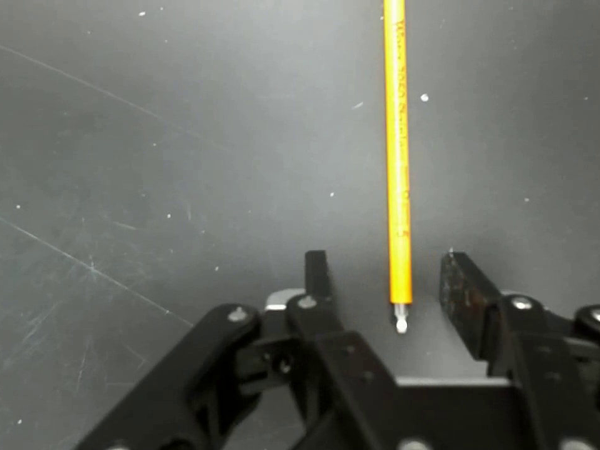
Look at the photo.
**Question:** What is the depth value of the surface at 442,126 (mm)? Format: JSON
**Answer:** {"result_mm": 177}

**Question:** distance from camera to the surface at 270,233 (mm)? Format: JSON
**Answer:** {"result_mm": 182}

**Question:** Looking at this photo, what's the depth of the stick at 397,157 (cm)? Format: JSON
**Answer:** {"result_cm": 17.6}

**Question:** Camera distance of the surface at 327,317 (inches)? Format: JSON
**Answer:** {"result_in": 4.6}

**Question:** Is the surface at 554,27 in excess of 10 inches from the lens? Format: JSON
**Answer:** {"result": false}

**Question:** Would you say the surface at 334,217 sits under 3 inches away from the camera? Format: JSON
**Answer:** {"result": false}

